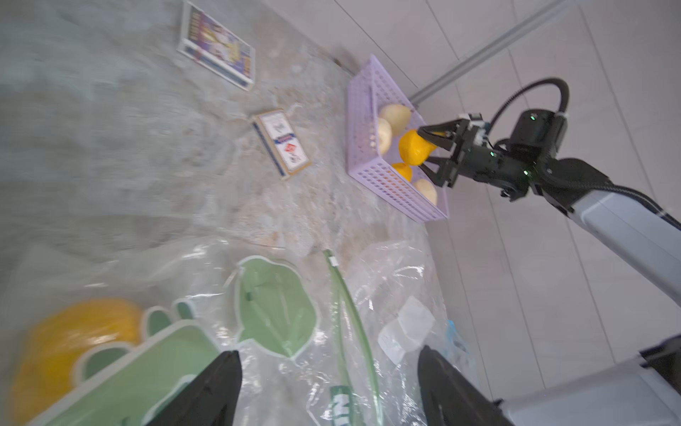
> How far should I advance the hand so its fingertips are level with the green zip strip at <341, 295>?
approx. 0.224 meters
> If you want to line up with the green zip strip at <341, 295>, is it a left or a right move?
right
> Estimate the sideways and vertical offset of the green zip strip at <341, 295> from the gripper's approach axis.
right by 0.016 meters, down by 0.177 meters
